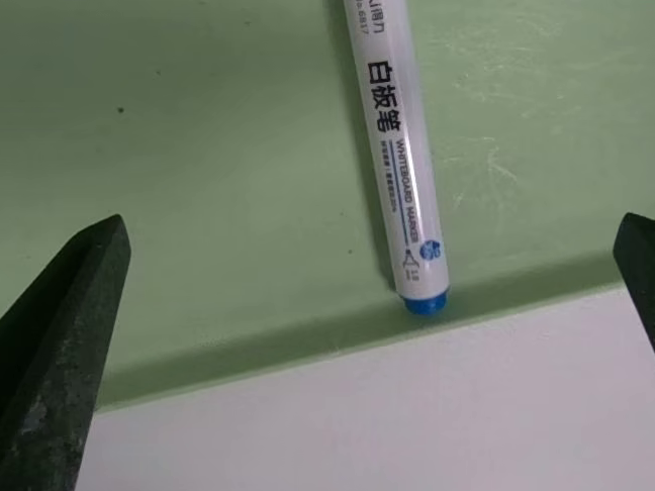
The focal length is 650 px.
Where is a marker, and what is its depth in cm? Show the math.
Pixel: (399, 127)
Endpoints: (363, 106), (420, 98)
Apparent size = √((420 - 363)² + (106 - 98)²) = 58 px
Real size ≈ 1.5 cm
Depth = focal length × real size / apparent size = 650 × 1.5 / 58 = 16.8 cm
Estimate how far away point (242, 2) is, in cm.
16.8
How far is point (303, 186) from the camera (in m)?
0.191
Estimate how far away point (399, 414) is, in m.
0.235
